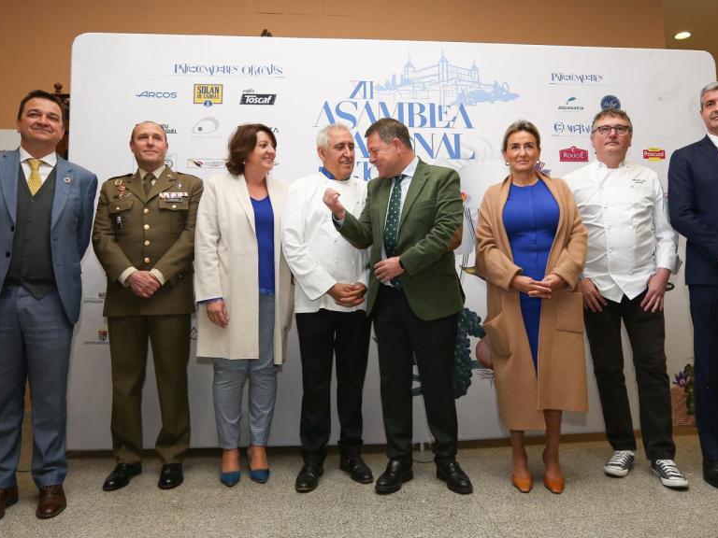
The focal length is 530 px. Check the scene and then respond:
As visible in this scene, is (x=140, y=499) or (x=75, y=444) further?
(x=75, y=444)

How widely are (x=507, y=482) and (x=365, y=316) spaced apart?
1.02 meters

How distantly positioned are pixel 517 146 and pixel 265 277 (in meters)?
1.35

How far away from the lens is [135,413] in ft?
8.74

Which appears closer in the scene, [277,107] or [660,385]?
[660,385]

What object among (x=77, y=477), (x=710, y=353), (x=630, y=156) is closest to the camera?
(x=710, y=353)

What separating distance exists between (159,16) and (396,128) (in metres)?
2.74

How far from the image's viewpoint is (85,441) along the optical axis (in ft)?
10.2

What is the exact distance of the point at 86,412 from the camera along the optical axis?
3116mm

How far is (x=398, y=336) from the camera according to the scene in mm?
2380

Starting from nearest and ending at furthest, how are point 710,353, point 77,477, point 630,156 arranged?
1. point 710,353
2. point 77,477
3. point 630,156

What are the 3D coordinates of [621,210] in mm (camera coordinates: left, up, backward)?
(-1280, 285, -2488)

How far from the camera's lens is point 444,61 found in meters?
3.26

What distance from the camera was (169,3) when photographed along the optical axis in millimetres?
4124

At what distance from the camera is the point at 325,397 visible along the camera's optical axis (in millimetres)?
2530

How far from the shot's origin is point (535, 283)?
2.20 metres

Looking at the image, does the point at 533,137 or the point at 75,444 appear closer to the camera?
the point at 533,137

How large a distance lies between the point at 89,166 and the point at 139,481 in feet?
5.79

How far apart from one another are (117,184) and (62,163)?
0.28 meters

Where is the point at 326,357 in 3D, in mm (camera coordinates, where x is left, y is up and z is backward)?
(149, -420, -2520)

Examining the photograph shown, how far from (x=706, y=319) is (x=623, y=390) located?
0.51 meters

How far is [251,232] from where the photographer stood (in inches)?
101

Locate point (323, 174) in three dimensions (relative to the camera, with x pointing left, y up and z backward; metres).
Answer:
(0.17, 0.47, -2.62)
